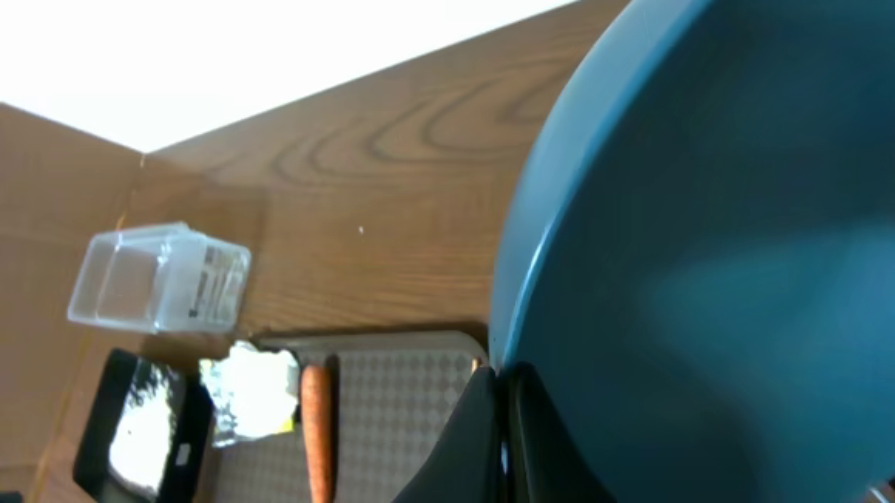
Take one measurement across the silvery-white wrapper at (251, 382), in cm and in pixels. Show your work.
Physical span ≈ 10.9 cm
Edge pixels: (243, 342), (262, 437)
Span in the image = √((262 - 243)² + (437 - 342)²) = 97 px
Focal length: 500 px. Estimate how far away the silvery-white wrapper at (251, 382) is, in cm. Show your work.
Distance from the camera = focal length · physical span / span in the image = 500 · 10.9 / 97 = 56.2 cm
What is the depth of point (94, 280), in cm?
76.0
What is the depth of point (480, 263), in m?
0.451
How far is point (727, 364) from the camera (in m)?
0.150
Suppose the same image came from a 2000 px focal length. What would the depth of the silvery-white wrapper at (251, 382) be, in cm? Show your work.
Distance from the camera = focal length · physical span / span in the image = 2000 · 10.9 / 97 = 224.7 cm
